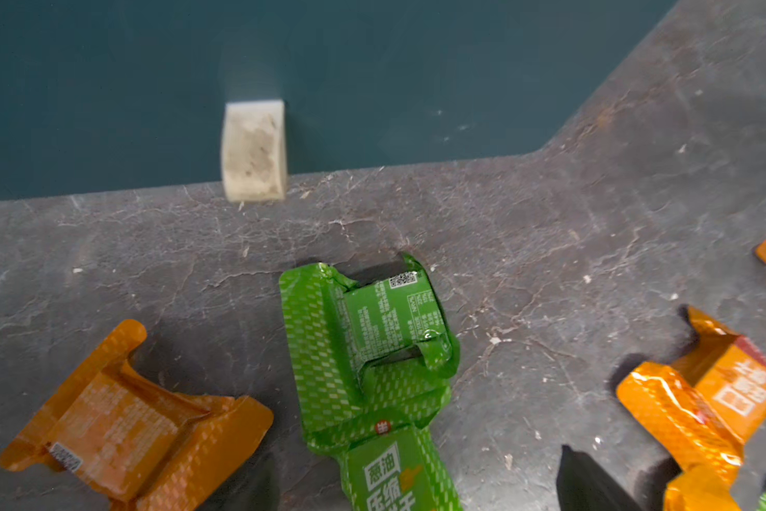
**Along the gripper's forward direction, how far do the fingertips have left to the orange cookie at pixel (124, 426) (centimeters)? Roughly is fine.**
4

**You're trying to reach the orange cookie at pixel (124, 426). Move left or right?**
left

